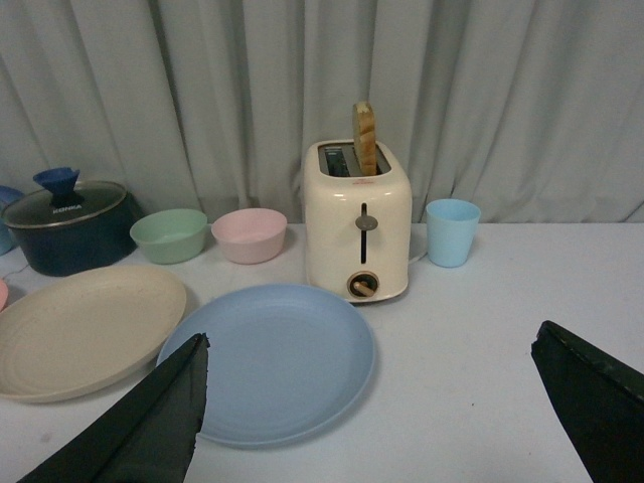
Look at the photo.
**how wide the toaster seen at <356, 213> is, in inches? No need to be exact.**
5 in.

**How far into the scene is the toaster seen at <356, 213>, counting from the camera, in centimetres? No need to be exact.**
45 cm.

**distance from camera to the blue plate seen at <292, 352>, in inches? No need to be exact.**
17 in.

